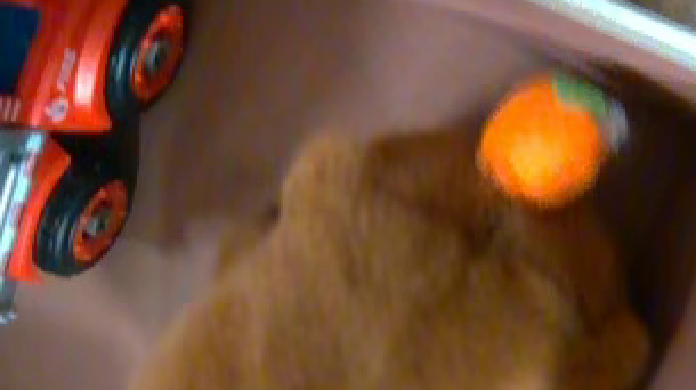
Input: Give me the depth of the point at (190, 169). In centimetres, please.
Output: 19.5 cm
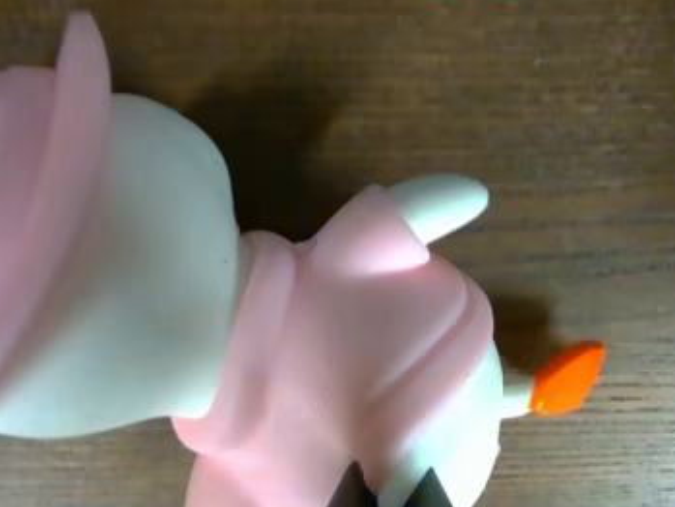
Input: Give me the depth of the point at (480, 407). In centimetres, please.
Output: 9.3 cm
